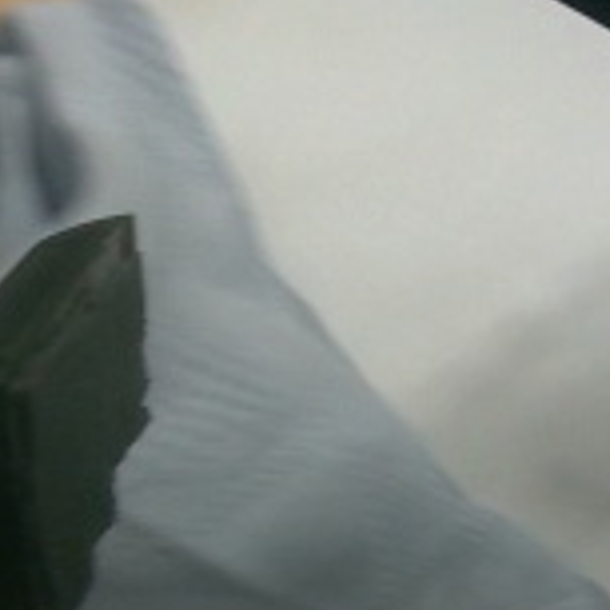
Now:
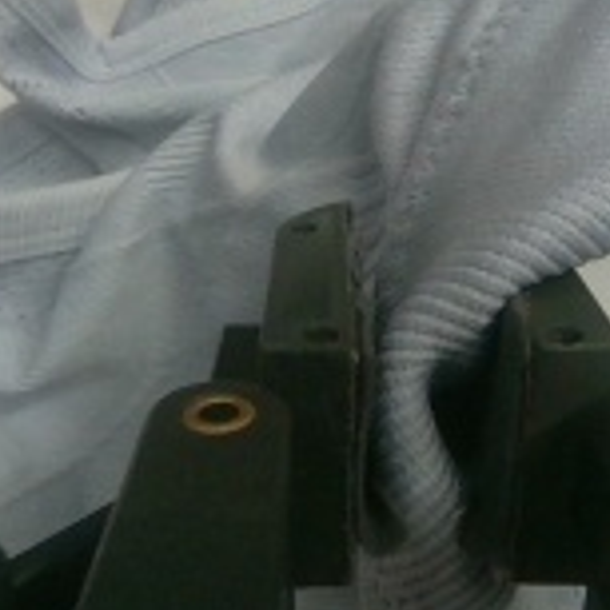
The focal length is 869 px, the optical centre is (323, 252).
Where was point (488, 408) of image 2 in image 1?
on the gripper
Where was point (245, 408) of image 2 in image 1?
on the gripper
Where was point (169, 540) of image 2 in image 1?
on the gripper
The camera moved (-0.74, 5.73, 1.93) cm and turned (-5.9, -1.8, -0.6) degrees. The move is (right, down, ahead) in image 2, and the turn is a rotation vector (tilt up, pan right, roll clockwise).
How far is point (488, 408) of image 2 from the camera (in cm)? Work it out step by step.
In image 1: it moves with the camera, so can't triangulate
Depth ≈ 9.0 cm
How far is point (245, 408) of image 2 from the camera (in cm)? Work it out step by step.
In image 1: it moves with the camera, so can't triangulate
Depth ≈ 7.4 cm
